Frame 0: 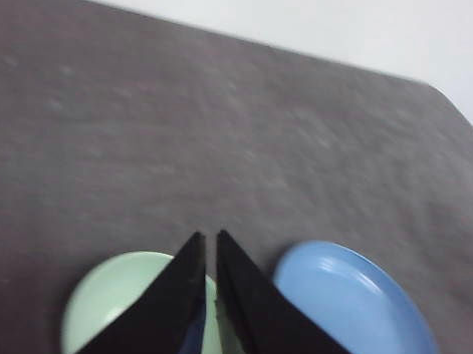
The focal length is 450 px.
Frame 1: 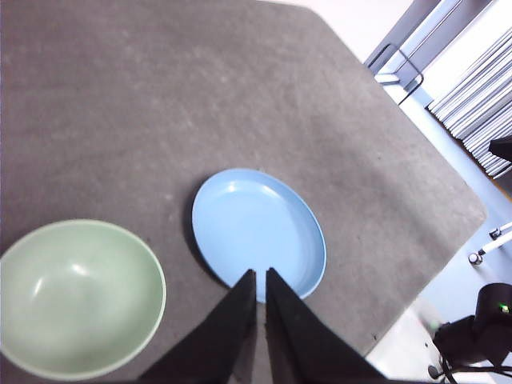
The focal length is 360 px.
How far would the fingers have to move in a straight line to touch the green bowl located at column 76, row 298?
approx. 0.300m
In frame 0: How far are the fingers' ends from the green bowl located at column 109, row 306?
approx. 0.284m
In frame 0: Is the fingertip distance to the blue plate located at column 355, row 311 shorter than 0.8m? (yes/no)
yes
